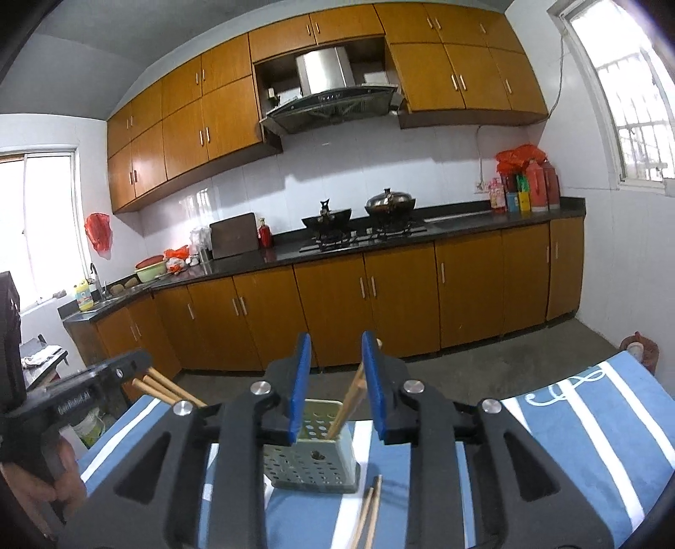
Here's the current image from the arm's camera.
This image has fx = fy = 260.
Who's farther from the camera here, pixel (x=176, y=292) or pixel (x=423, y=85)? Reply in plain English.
The more distant is pixel (x=176, y=292).

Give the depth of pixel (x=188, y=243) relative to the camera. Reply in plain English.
6.8 ft.

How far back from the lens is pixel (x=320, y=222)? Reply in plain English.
4.9 ft, roughly.

